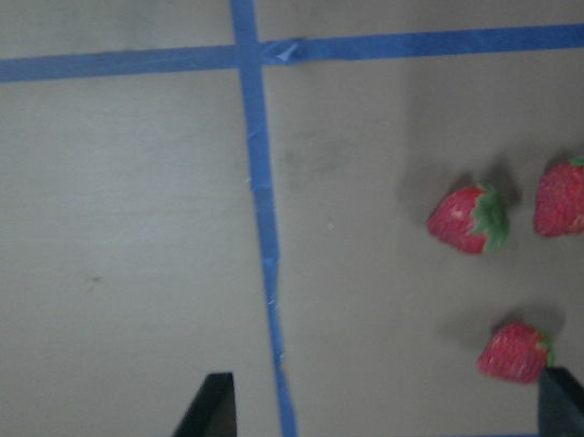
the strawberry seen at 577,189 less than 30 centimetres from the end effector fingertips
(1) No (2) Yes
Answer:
(2)
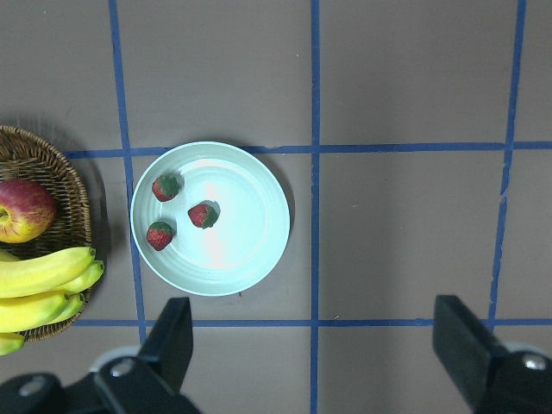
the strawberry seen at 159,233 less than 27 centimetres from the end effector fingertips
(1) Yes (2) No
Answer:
(2)
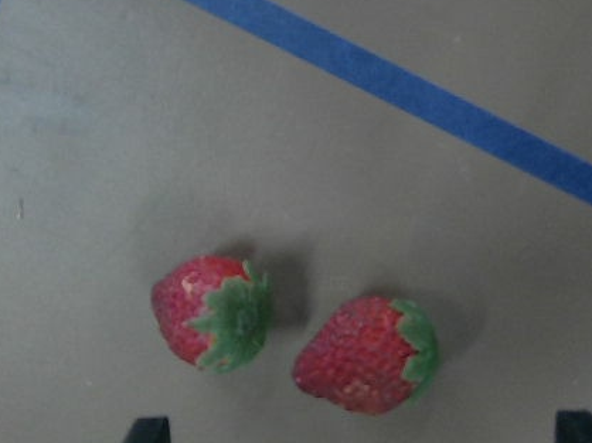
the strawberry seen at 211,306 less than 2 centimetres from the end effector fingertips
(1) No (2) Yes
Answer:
(1)
